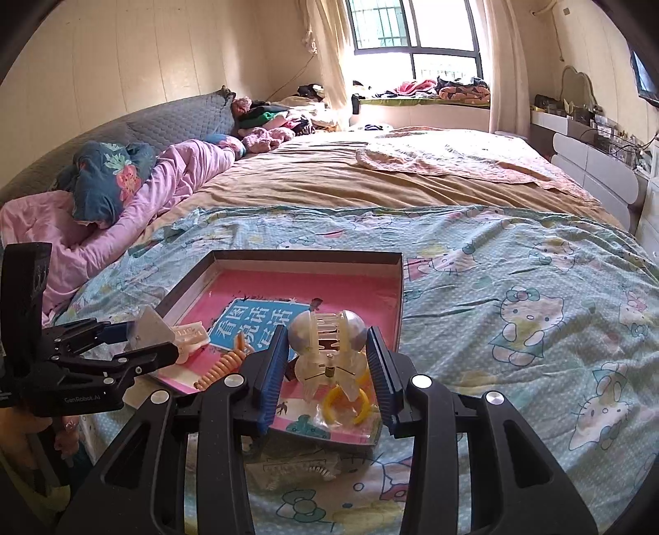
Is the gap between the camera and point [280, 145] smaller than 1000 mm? No
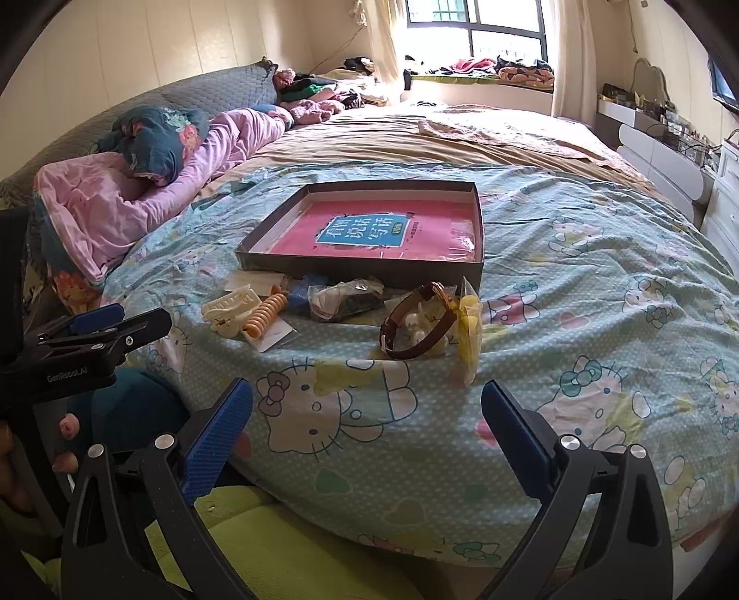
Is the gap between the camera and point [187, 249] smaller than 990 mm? Yes
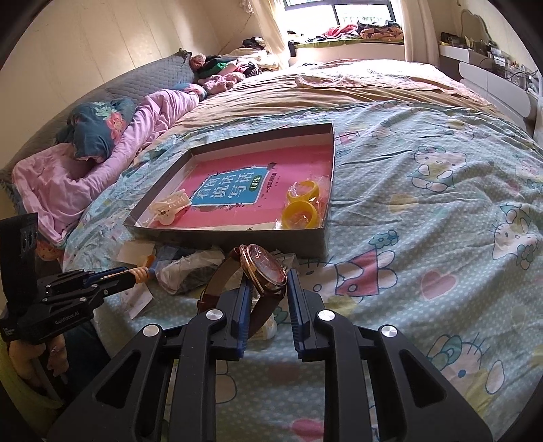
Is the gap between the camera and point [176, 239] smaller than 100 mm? No
